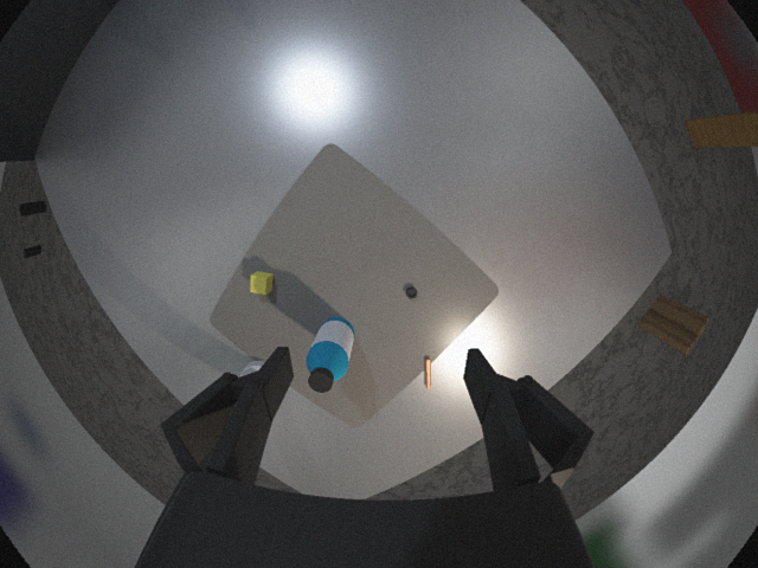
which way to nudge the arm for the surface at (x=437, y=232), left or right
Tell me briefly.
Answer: Right for the surface at (x=437, y=232).
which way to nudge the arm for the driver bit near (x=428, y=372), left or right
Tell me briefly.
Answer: Right for the driver bit near (x=428, y=372).
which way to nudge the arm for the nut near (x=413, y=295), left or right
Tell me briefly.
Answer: Right for the nut near (x=413, y=295).
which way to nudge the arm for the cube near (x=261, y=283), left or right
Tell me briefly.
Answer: Left for the cube near (x=261, y=283).
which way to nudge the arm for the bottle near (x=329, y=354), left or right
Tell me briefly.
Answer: Left for the bottle near (x=329, y=354).
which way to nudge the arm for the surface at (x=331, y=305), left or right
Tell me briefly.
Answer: Left for the surface at (x=331, y=305).
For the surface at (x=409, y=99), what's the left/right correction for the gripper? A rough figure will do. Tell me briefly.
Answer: 4 cm to the right or so.
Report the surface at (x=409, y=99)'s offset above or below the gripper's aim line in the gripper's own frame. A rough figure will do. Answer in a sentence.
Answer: Offset is 24 cm up.
